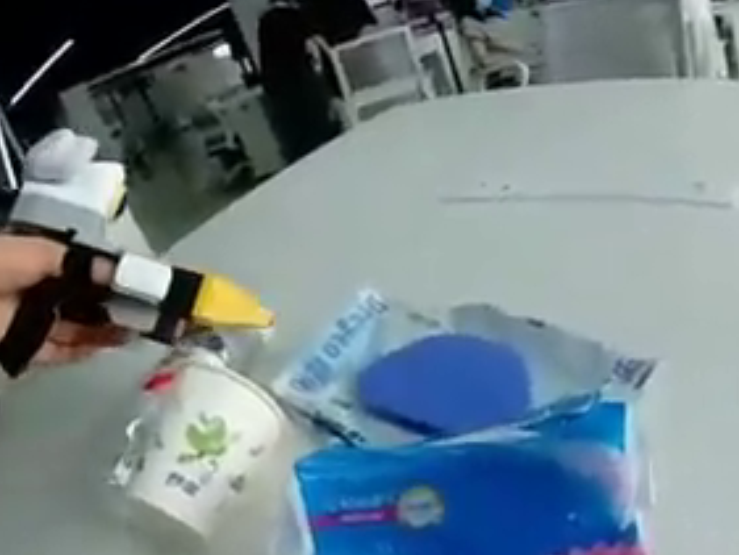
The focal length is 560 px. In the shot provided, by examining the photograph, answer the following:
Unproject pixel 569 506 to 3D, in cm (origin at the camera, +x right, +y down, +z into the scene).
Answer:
(6.8, 7.4, 16.6)

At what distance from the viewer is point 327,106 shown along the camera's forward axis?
359.0cm

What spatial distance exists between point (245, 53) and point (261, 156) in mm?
1490

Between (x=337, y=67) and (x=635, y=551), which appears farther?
(x=337, y=67)

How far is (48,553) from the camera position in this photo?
292 mm

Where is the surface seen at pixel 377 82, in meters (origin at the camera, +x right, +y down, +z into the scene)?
(0.044, -1.066, 2.882)

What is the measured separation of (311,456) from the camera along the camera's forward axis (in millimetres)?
201

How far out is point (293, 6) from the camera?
340.8 centimetres

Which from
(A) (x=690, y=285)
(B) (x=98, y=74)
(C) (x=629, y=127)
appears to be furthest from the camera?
(B) (x=98, y=74)

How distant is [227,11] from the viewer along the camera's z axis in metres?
5.118

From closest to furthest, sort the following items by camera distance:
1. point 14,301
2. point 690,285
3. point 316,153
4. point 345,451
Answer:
point 345,451, point 14,301, point 690,285, point 316,153

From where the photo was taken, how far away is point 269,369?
1.301 feet

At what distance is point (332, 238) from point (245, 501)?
356 mm

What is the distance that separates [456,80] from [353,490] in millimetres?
3837

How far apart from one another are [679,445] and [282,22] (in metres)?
3.828

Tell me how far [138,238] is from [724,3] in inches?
119.40

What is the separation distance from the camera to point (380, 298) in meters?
0.385

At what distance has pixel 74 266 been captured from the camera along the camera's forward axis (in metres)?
0.293

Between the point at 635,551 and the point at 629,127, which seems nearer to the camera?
the point at 635,551

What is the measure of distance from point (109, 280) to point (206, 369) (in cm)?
8.1

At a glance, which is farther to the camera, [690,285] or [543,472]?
[690,285]

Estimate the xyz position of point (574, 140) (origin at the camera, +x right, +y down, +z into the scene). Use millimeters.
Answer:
(252, -182, 652)

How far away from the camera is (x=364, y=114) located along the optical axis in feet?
9.638
